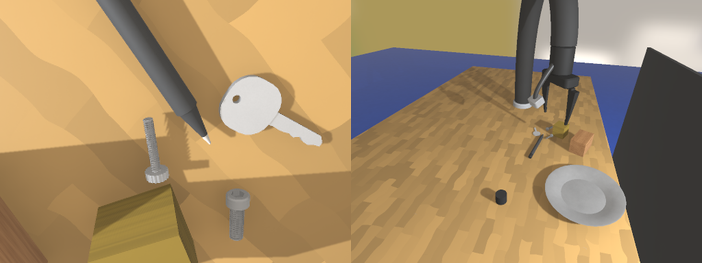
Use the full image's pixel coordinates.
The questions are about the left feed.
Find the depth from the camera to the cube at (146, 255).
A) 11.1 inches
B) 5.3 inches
B
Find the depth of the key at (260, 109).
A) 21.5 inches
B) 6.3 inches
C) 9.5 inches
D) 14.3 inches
B
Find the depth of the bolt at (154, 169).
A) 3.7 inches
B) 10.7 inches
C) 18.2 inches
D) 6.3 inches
D
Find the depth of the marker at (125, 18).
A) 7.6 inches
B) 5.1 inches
B
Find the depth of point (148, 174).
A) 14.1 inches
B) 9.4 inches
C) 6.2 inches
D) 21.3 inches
C
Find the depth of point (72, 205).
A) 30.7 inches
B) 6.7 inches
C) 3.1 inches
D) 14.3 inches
B
